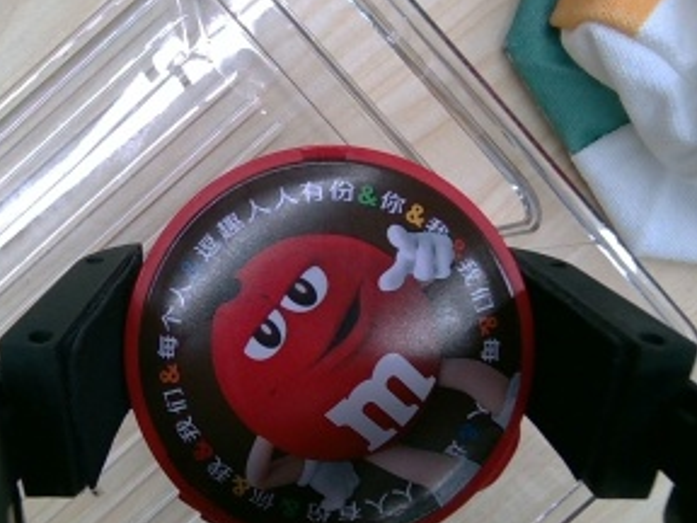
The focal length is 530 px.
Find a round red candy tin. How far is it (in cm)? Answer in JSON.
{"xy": [330, 330], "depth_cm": 7.5}
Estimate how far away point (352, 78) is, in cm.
16.0
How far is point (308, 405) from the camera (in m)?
0.07
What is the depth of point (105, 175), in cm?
16.1
